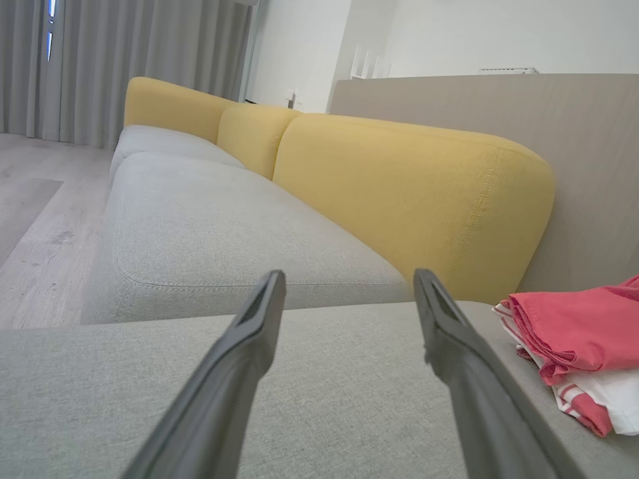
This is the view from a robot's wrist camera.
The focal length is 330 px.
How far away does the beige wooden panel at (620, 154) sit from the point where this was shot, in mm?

About 657 mm.

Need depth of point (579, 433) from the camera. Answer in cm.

Roughly 25.4 cm from the viewpoint.

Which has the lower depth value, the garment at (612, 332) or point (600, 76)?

That's the garment at (612, 332).

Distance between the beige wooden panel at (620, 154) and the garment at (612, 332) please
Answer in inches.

Close to 22.7 in.

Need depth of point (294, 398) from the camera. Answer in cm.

About 22.9 cm.

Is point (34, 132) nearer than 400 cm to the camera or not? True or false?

True.

